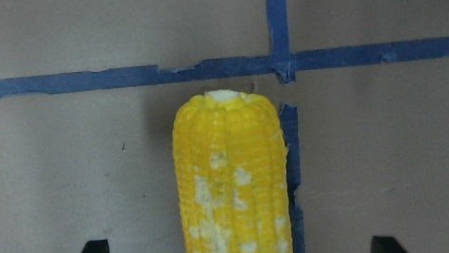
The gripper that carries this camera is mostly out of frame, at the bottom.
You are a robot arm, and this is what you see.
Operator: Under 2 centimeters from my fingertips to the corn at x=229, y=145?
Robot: no
